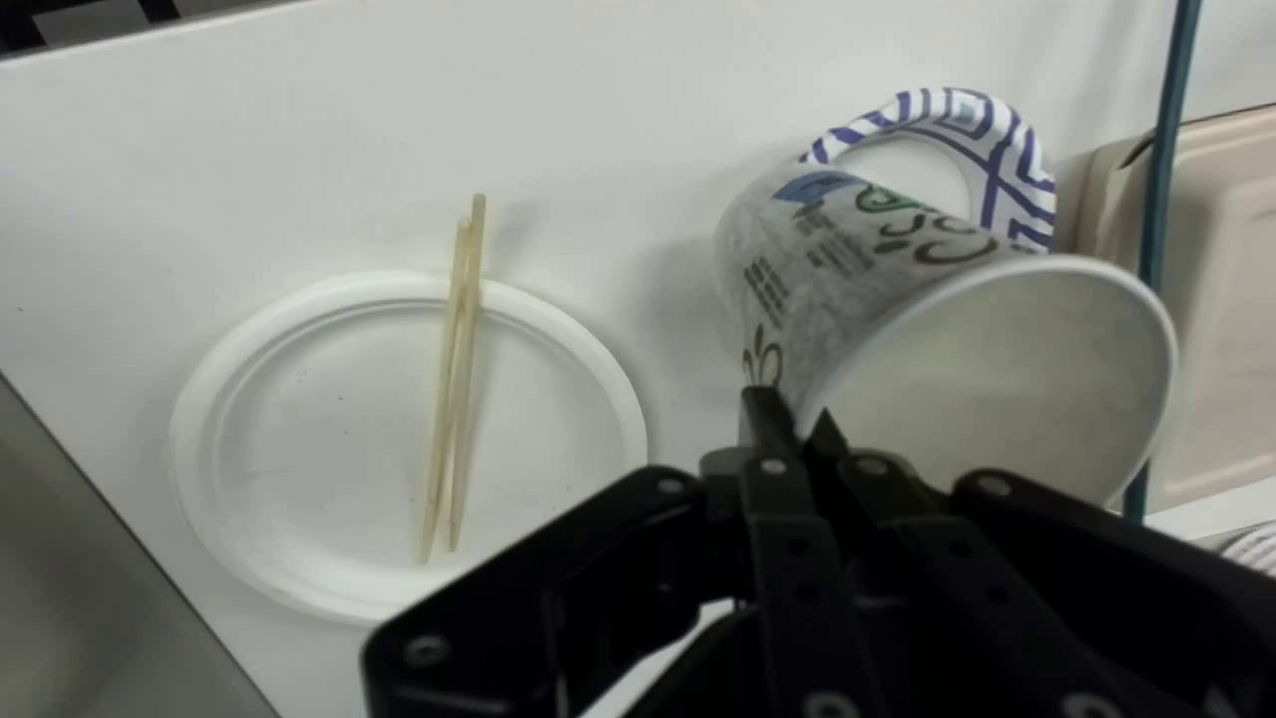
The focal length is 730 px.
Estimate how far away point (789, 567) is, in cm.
9.3
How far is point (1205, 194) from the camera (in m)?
0.302
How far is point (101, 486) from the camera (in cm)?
36.1
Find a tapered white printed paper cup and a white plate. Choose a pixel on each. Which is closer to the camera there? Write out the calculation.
Tapered white printed paper cup: pixel (981, 350), depth: about 19.9 cm
White plate: pixel (299, 432), depth: about 35.9 cm
Comparison: 19.9 < 35.9
Answer: tapered white printed paper cup
